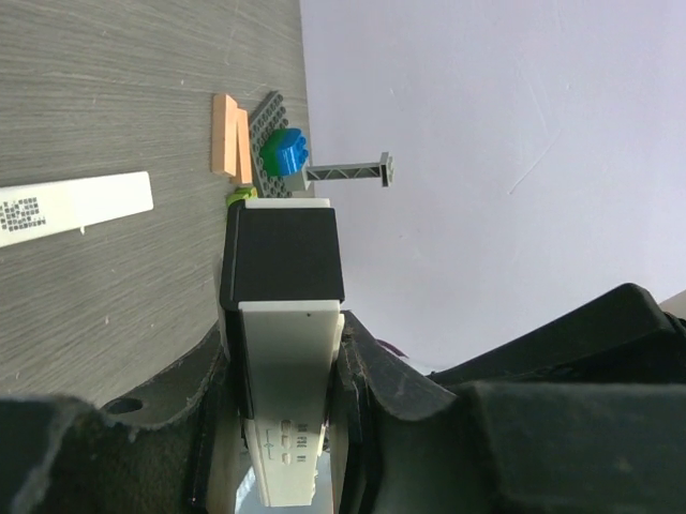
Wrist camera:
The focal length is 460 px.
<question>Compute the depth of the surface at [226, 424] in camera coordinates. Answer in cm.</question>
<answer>approximately 8.3 cm</answer>
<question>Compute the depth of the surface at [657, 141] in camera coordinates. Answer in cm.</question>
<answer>approximately 68.9 cm</answer>
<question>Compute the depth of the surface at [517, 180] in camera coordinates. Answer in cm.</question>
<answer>approximately 73.7 cm</answer>
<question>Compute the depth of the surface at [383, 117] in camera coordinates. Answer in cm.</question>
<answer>approximately 74.8 cm</answer>
